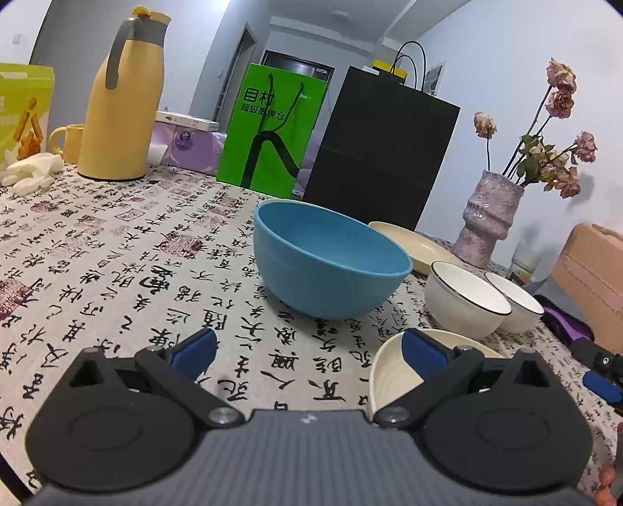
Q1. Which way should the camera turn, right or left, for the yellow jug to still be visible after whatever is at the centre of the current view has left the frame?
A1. left

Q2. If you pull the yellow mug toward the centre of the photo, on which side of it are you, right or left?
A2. right

